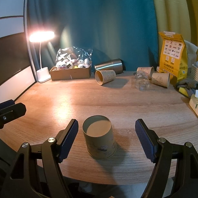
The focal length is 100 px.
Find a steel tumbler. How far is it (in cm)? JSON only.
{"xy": [108, 66], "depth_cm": 52.1}
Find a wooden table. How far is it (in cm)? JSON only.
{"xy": [124, 101], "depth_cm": 35.4}
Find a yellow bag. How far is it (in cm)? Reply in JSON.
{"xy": [171, 55], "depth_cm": 37.6}
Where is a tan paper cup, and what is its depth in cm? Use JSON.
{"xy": [99, 137], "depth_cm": 14.9}
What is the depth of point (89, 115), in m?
0.302
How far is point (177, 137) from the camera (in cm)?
19.7
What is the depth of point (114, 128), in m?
0.253
